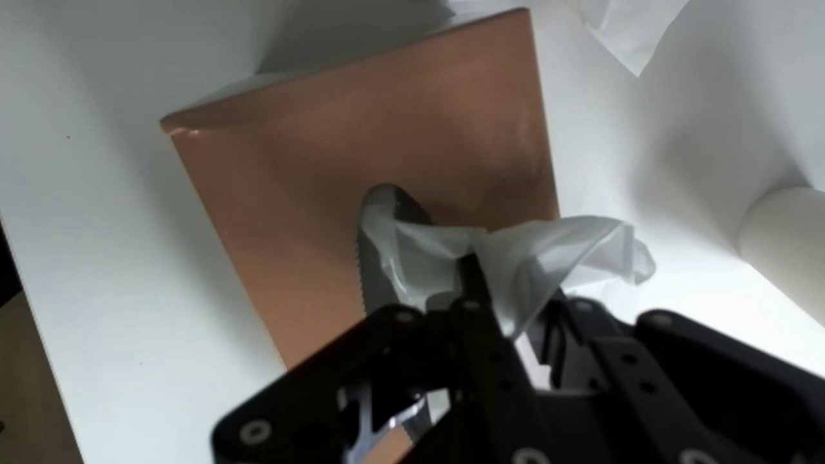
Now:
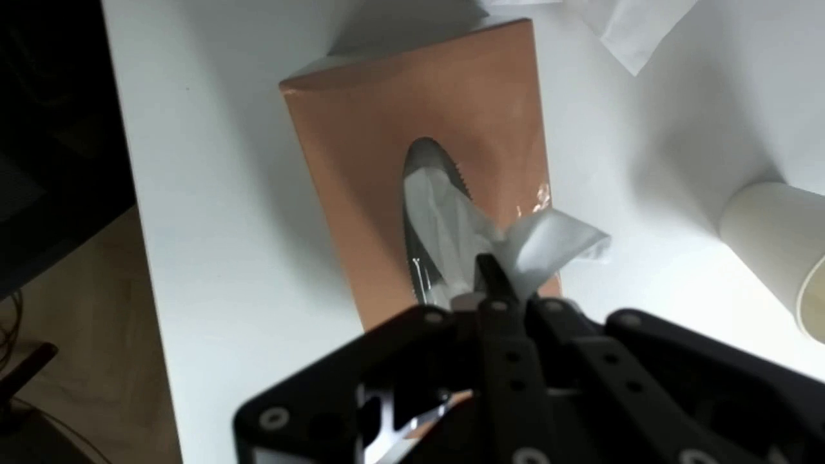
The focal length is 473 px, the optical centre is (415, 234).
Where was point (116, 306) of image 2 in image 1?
hidden
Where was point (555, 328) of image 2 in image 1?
on the gripper
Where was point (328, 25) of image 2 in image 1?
[253, 36]
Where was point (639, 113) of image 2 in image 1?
[639, 119]
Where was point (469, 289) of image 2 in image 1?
moved
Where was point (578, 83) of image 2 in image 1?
[565, 88]
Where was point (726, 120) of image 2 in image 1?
[740, 120]
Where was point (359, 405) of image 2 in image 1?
on the gripper
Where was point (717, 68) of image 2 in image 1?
[727, 60]
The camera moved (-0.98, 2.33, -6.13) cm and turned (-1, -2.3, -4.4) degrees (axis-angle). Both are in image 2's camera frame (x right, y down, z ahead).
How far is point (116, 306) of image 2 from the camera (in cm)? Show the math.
In image 1: hidden, so can't triangulate
Depth by eye ≈ 128.1 cm
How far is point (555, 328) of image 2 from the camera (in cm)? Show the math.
In image 1: it moves with the camera, so can't triangulate
Depth by eye ≈ 11.7 cm
